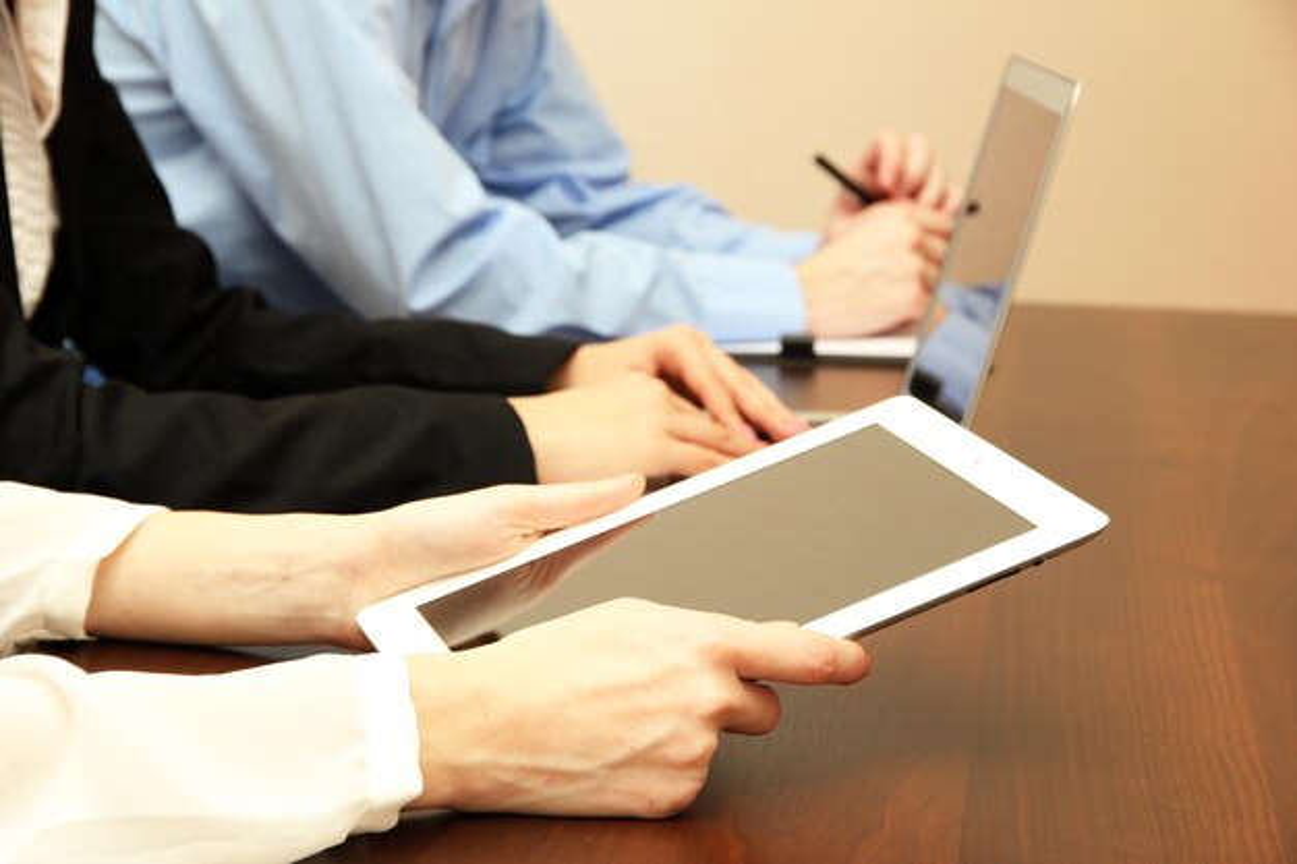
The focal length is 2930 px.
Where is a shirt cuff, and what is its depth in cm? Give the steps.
Position in the image: (388, 740)
Edge pixels: (386, 655), (390, 827)
Apparent size = √((390 - 386)² + (827 - 655)²) = 172 px
Real size ≈ 6.2 cm
Depth = focal length · real size / apparent size = 2930 · 6.2 / 172 = 105.6 cm
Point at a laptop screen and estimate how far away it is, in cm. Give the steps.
Position in the image: (989, 241)
Edge pixels: (935, 407), (1043, 71)
Apparent size = √((1043 - 935)² + (407 - 71)²) = 353 px
Real size ≈ 18.4 cm
Depth = focal length · real size / apparent size = 2930 · 18.4 / 353 = 152.7 cm
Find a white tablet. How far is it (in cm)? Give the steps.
Position in the image: (782, 539)
Edge pixels: (359, 620), (1092, 508)
Apparent size = √((1092 - 359)² + (620 - 508)²) = 742 px
Real size ≈ 29.6 cm
Depth = focal length · real size / apparent size = 2930 · 29.6 / 742 = 116.9 cm
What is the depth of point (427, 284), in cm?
176.3
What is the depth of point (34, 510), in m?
1.214
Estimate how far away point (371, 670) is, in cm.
107.5
